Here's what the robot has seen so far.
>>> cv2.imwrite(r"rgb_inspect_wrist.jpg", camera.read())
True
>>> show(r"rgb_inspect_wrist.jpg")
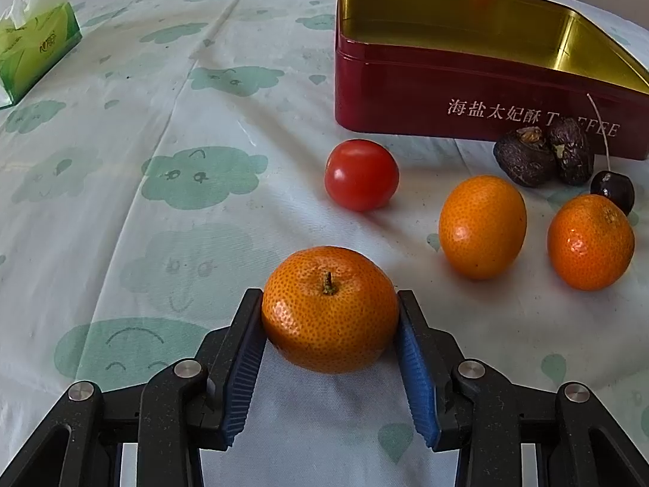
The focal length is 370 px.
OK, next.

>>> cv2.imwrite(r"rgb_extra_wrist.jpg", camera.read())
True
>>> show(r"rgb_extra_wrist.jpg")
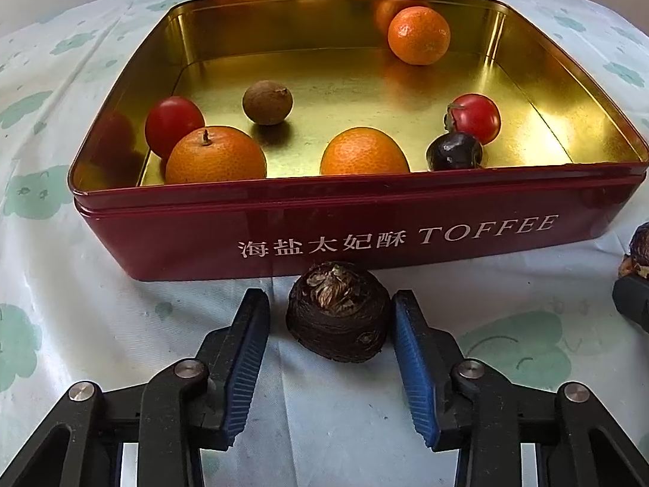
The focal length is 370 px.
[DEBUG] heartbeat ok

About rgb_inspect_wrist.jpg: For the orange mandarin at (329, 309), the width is four centimetres.
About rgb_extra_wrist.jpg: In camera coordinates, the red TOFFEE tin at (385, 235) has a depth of twelve centimetres.
